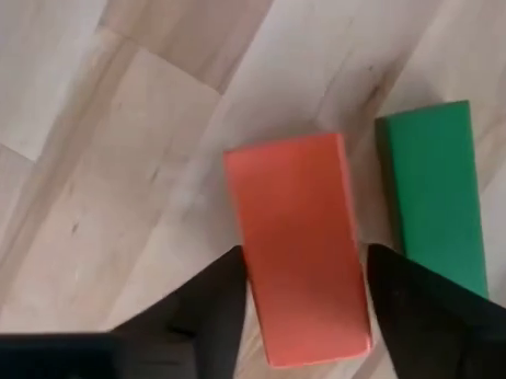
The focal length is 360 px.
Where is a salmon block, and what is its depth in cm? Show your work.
Pixel: (299, 257)
Edge pixels: (281, 140), (315, 364)
Span in the image = √((315 - 281)² + (364 - 140)²) = 227 px
True span ≈ 6.1 cm
Distance from the camera = focal length × true span / span in the image = 360 × 6.1 / 227 = 9.7 cm
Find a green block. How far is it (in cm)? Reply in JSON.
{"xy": [430, 191], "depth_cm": 10.3}
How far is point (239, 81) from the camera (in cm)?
11.2
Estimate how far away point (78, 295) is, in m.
0.127
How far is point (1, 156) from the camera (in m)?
0.117
